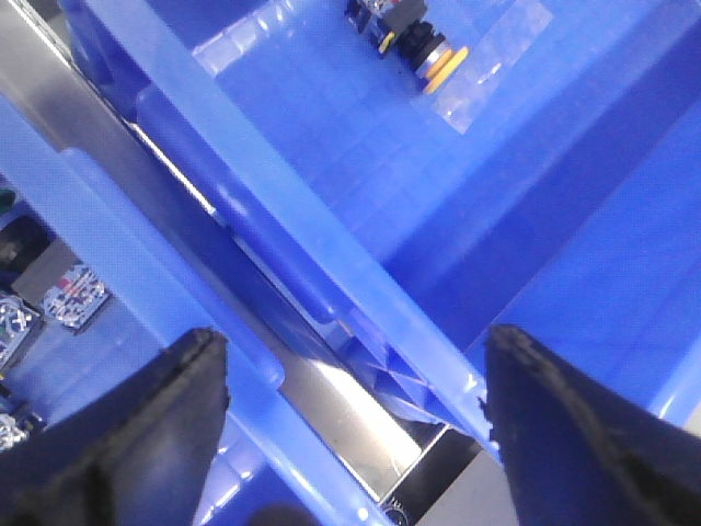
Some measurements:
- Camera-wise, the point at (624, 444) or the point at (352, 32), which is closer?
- The point at (624, 444).
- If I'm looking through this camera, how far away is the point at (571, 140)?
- 400 millimeters.
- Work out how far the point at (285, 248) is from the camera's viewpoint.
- 192 millimeters.
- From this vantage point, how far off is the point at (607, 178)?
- 402 millimeters.
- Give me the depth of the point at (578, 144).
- 401 millimeters.
